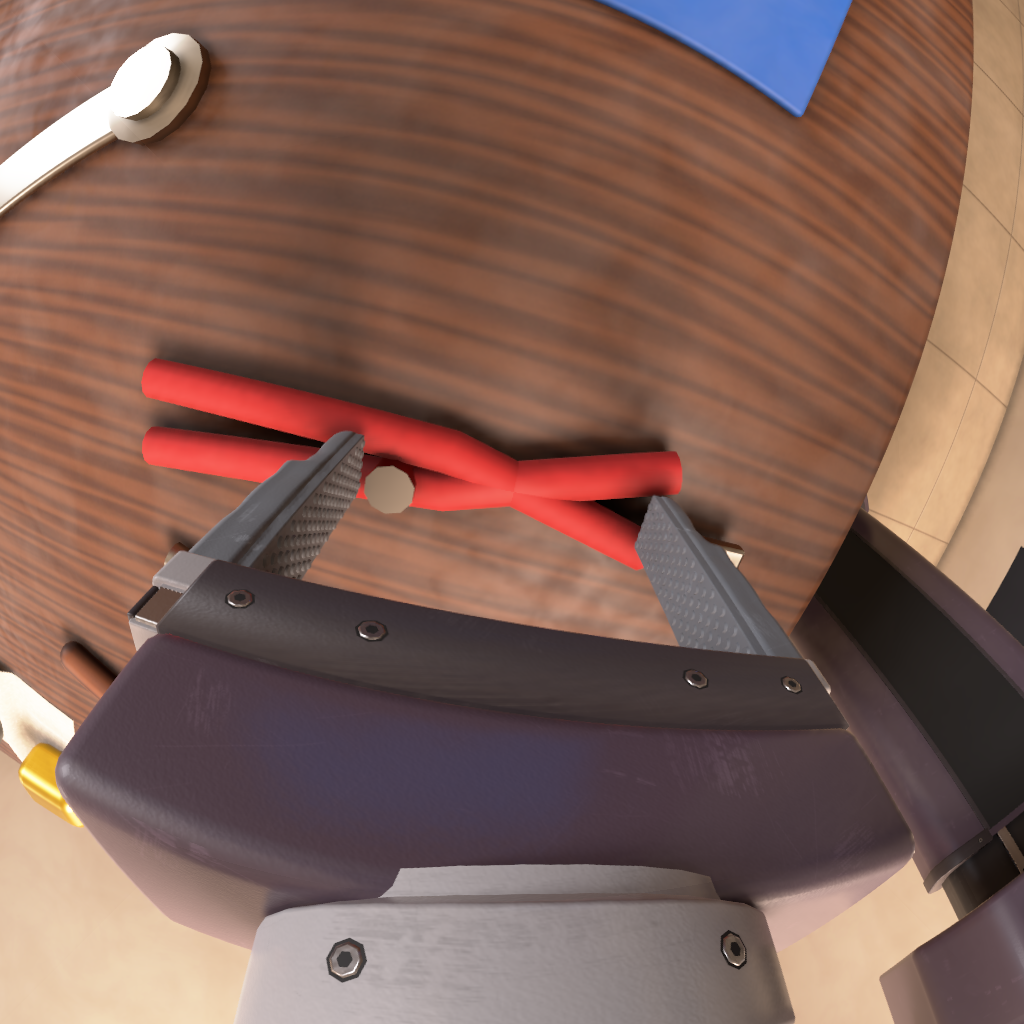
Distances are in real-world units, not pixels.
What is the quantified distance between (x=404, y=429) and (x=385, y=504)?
30 mm

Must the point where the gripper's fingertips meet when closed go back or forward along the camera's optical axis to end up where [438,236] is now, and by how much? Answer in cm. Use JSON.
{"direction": "back", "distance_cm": 2.1}

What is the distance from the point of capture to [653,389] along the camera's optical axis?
0.19 metres

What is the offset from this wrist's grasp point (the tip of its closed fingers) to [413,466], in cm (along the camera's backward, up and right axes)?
(-0.6, 1.1, -3.6)

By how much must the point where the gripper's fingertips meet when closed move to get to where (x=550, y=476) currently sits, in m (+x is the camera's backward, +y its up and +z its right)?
(-0.002, 0.006, 0.017)

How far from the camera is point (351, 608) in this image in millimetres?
70

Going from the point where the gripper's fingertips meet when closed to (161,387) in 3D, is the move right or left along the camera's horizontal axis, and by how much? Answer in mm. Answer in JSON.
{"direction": "left", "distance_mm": 144}

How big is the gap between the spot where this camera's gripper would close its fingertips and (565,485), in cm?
2.3

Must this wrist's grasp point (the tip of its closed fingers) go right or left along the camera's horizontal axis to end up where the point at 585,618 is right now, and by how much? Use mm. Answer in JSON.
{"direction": "right", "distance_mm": 38}

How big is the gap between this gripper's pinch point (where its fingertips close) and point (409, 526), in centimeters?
5.3

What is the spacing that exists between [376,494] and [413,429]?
2.9 centimetres

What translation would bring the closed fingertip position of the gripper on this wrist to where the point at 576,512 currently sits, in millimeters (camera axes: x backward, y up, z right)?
(-8, -7, 28)

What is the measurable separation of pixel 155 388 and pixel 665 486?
21.6cm

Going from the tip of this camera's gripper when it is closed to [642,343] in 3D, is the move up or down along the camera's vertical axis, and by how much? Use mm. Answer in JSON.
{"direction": "up", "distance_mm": 59}

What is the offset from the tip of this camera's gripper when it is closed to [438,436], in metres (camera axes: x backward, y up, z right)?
(0.003, 0.021, -0.025)

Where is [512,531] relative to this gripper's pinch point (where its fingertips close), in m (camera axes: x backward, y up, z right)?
(-0.031, -0.016, 0.002)

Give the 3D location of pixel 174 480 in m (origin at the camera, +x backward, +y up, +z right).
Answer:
(-0.203, 0.015, -0.165)

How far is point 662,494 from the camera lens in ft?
0.64

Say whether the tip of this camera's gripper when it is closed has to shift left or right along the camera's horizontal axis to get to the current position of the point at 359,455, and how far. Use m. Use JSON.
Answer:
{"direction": "left", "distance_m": 0.052}

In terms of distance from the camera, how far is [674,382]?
189 millimetres
